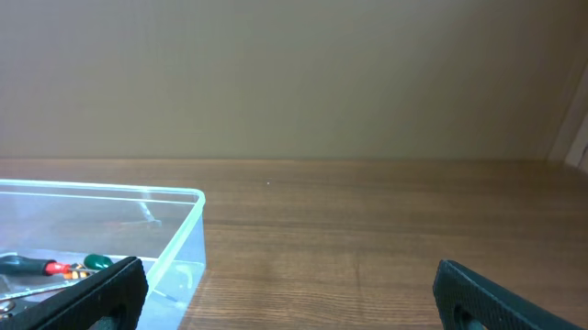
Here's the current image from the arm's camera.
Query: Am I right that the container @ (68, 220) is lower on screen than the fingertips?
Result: no
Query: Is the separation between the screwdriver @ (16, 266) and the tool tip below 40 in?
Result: yes
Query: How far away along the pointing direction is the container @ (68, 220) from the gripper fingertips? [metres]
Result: about 0.222 m
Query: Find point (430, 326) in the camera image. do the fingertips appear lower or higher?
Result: higher
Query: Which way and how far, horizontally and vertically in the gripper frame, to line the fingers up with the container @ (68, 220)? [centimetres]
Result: left by 27.0 cm / down by 13.9 cm
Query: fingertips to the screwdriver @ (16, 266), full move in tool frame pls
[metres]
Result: left by 0.302 m / down by 0.166 m / forward by 0.174 m
